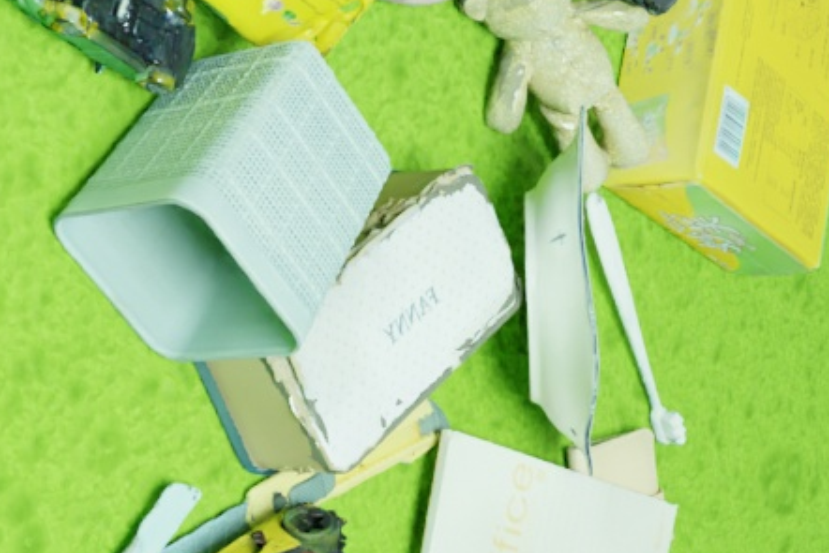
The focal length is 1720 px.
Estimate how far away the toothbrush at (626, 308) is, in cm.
100.7
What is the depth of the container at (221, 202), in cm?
73.4
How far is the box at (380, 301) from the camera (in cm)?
81.1
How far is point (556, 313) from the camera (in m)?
0.882
